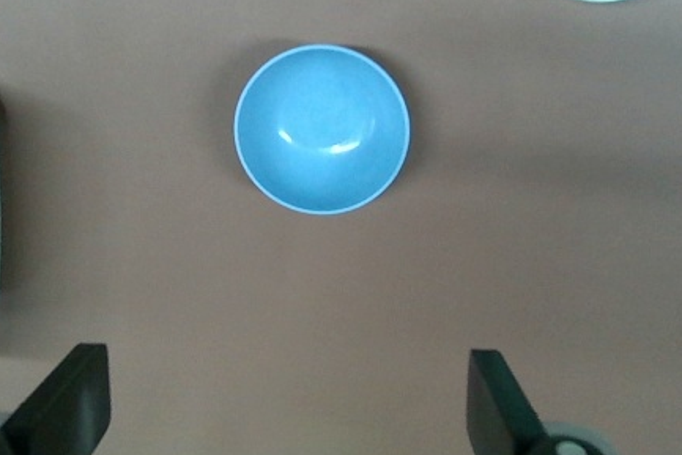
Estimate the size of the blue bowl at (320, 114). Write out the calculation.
Actual span ≈ 13.7 cm
Opposite edges: (235, 129), (408, 129)
Span in pixels = 408 - 235 = 173 px
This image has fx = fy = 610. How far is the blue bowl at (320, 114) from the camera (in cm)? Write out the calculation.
Depth = focal length * actual span / span in pixels = 610 * 13.7 / 173 = 48.3 cm
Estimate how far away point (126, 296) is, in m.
0.58
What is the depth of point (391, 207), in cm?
54.5
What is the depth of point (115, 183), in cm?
55.1
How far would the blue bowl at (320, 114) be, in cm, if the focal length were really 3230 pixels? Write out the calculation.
Depth = focal length * actual span / span in pixels = 3230 * 13.7 / 173 = 255.8 cm
